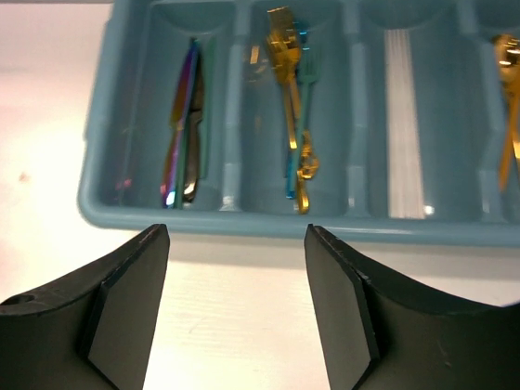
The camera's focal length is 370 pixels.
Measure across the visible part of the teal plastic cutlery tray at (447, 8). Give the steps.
Physical size: about 38.5 cm
Edges: (91, 103), (506, 103)
Size in pixels = 506 - 91 = 415 px
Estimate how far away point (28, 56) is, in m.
0.490
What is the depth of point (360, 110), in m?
0.339
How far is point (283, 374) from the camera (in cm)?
35.4
